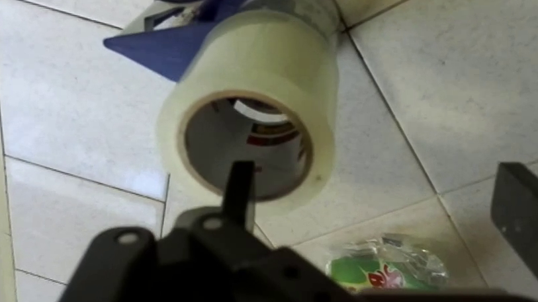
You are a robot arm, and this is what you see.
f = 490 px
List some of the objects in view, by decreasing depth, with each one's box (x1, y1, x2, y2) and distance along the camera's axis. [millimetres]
green plastic package: [326, 233, 449, 291]; 277 mm
clear packing tape roll: [157, 9, 338, 215]; 142 mm

